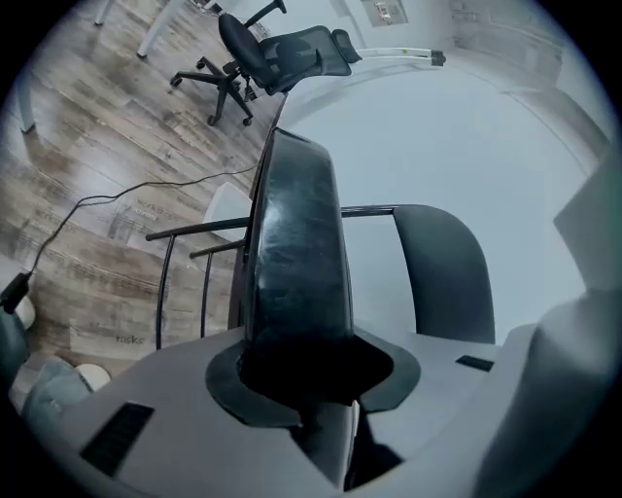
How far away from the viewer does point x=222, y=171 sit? Looks like 742 mm.
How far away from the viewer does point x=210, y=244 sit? Looks like 645 mm.
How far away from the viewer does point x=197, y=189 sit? Looks like 605 mm.
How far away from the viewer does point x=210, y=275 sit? Looks like 629 mm.
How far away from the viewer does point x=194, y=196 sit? Looks like 591 mm.
